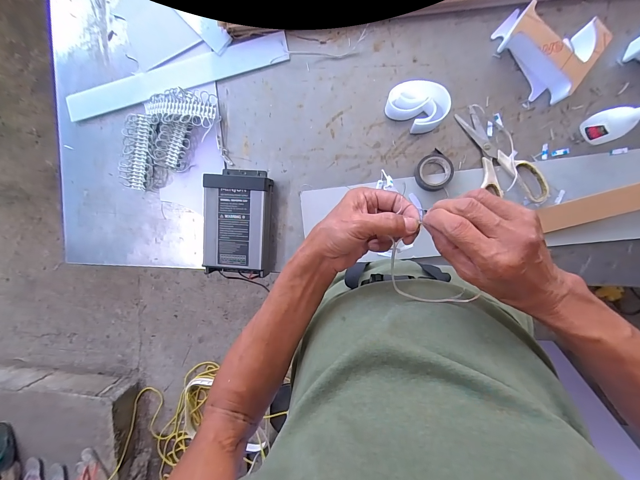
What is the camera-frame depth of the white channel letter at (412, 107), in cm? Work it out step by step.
Opposite edges: (384, 107), (451, 107)
Real size across the view ≈ 10.7 cm
Size in the image = 451 - 384 = 67 px
Focal length ≈ 280 px
Distance from the camera = focal length * real size / size in the image = 280 * 10.7 / 67 = 44.7 cm
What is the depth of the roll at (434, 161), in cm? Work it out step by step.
Opposite edges: (420, 187), (448, 158)
Real size across the view ≈ 6.8 cm
Size in the image = sqrt((448 - 420)^2 + (187 - 158)^2) = 40 px
Distance from the camera = focal length * real size / size in the image = 280 * 6.8 / 40 = 47.6 cm
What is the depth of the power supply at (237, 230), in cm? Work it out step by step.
Opposite edges: (238, 170), (234, 271)
Real size across the view ≈ 18.4 cm
Size in the image = sqrt((238 - 234)^2 + (271 - 170)^2) = 101 px
Distance from the camera = focal length * real size / size in the image = 280 * 18.4 / 101 = 51.0 cm
